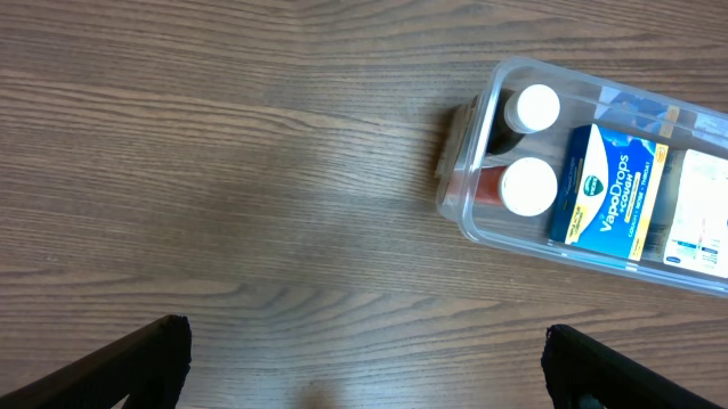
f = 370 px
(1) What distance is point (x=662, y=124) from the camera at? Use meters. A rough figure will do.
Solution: Around 0.30 meters.
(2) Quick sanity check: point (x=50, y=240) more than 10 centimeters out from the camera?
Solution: Yep.
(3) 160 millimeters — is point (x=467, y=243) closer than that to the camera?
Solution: Nope.
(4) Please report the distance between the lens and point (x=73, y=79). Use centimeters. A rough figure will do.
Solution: Somewhere near 31 centimeters.
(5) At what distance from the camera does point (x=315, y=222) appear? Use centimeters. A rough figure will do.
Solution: Its depth is about 34 centimeters.
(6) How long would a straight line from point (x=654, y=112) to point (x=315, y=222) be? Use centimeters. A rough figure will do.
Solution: approx 29 centimeters
